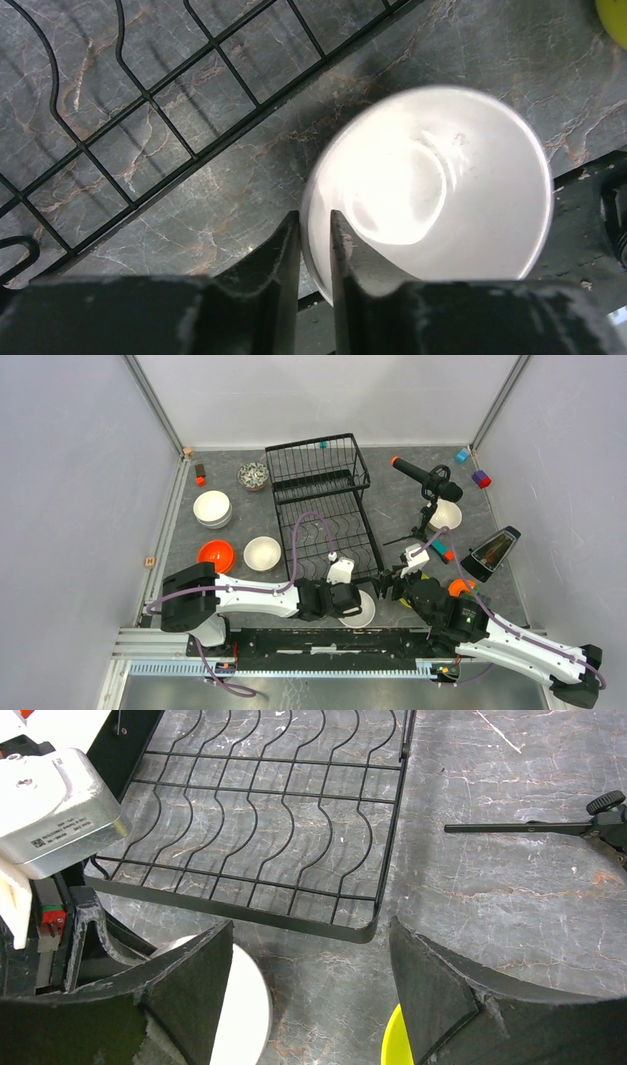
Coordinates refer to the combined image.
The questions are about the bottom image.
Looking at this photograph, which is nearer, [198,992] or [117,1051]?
[117,1051]

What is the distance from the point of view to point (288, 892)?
0.295 meters

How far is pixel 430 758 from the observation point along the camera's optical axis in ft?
1.044

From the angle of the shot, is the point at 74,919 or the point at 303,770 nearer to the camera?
the point at 74,919

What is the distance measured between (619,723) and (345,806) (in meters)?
0.257

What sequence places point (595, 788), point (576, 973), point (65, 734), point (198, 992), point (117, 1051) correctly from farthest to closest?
1. point (65, 734)
2. point (595, 788)
3. point (576, 973)
4. point (198, 992)
5. point (117, 1051)

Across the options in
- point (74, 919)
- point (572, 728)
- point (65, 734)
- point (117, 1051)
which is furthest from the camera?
point (65, 734)

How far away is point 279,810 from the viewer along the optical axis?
0.327 m

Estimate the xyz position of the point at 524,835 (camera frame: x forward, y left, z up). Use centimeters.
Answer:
(27.6, -18.0, 4.5)

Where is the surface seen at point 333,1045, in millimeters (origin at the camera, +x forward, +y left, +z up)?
(244, -15, -119)

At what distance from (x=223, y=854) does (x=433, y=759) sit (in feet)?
0.740

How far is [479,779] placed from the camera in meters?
0.301

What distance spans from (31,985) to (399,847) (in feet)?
0.861

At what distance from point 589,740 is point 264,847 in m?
0.314

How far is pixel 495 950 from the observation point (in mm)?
248

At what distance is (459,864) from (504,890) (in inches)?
1.59

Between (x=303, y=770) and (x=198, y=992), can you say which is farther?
(x=303, y=770)

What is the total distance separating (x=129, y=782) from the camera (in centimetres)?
34.2

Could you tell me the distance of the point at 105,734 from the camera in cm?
31.0

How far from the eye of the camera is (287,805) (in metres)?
0.328

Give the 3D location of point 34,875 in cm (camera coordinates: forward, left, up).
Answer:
(13.0, 11.2, 0.5)

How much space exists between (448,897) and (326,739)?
8.22 inches

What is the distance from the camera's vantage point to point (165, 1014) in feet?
0.262
